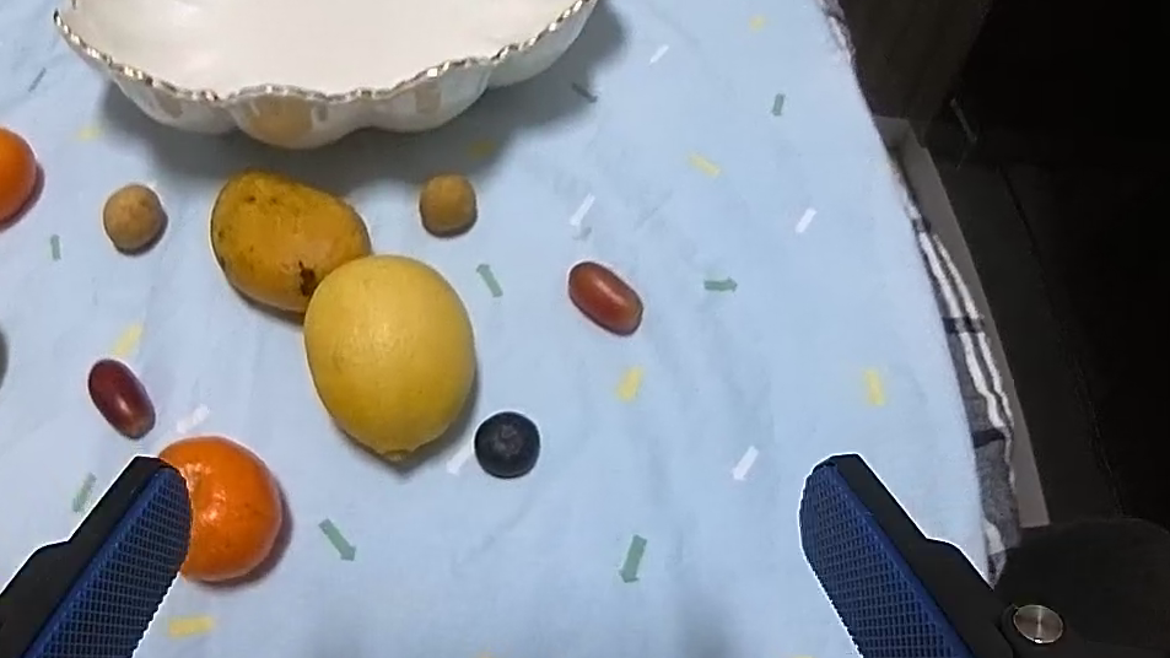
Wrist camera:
Prompt: Width of the lemon seen at (392, 352) please. Use metres. Tell me briefly.
Response: roughly 0.052 meters

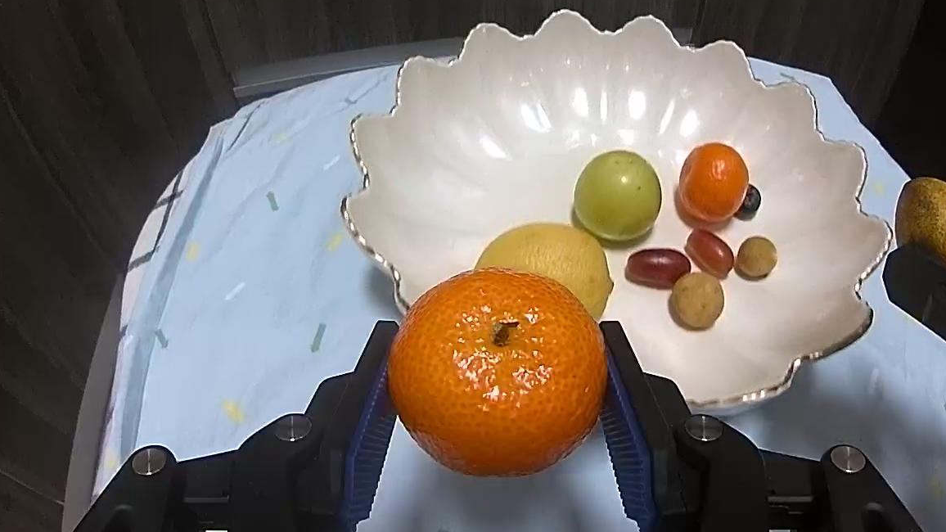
Prompt: Width of the green fruit seen at (618, 190) please. Use metres. Tell me briefly.
Response: roughly 0.046 meters

